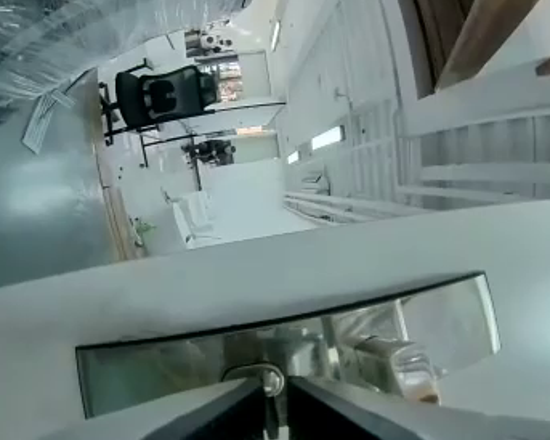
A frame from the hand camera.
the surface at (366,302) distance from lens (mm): 143
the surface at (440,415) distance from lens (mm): 55
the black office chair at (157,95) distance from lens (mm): 2093
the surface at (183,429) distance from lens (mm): 53
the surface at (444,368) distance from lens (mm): 133
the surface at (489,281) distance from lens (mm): 169
